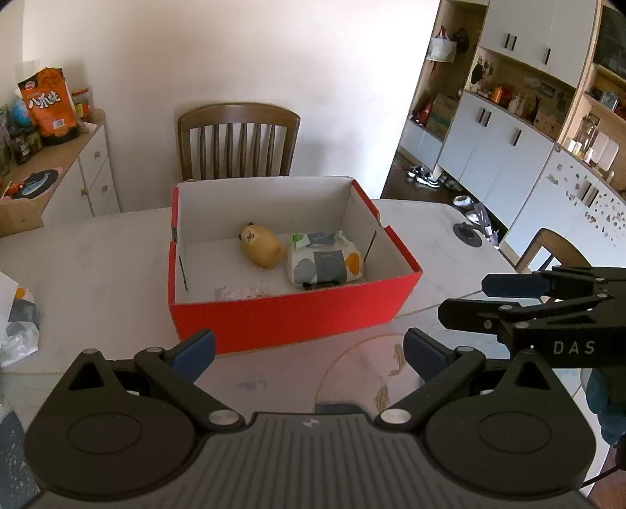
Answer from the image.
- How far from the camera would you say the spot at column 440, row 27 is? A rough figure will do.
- 201cm
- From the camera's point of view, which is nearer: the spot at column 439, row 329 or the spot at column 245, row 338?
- The spot at column 245, row 338
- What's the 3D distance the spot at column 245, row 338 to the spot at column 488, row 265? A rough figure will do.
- 52cm
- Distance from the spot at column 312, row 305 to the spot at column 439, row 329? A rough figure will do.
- 23cm
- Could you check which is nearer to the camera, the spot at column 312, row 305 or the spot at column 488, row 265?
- The spot at column 312, row 305
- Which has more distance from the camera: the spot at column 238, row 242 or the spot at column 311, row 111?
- The spot at column 311, row 111
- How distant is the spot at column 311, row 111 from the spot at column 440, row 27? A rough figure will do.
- 236cm
